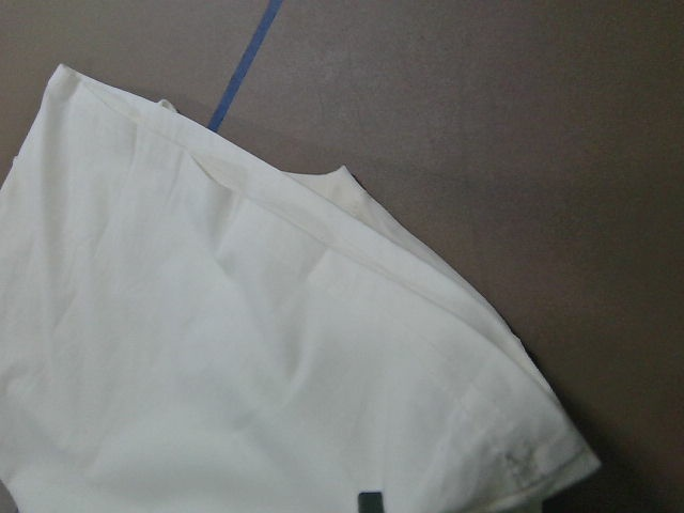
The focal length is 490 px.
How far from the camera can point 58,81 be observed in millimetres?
441

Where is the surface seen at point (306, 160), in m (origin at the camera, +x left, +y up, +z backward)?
(0.024, 0.060, -0.315)

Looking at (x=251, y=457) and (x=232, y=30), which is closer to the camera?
(x=251, y=457)

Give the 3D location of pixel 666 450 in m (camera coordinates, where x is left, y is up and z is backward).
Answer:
(-0.140, -0.085, -0.214)

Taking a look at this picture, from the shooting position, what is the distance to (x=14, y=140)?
1.527ft

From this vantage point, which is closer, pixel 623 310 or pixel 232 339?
pixel 623 310

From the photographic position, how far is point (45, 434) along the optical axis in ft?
1.25

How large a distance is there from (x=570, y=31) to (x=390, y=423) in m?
0.22

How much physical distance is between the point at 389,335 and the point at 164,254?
0.18 meters

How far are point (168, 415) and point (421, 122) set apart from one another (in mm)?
242

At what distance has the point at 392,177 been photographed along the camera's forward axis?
28.7 centimetres

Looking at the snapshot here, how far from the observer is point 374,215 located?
11.23 inches

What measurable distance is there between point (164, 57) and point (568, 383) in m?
0.36

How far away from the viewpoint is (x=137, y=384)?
342 millimetres

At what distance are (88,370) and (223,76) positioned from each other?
24.0 centimetres

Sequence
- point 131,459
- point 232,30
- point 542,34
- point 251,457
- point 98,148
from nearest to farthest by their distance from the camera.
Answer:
point 542,34 → point 251,457 → point 131,459 → point 232,30 → point 98,148

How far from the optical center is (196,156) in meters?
0.35

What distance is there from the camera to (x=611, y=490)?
22.0 centimetres

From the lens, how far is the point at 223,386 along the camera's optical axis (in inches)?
11.66

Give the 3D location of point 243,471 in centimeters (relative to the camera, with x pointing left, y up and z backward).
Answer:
(5.7, -12.4, -28.2)

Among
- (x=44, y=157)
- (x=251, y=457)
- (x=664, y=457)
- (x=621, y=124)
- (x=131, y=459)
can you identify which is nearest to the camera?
(x=664, y=457)

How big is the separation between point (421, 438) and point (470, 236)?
0.11 m

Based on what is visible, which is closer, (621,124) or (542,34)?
(621,124)
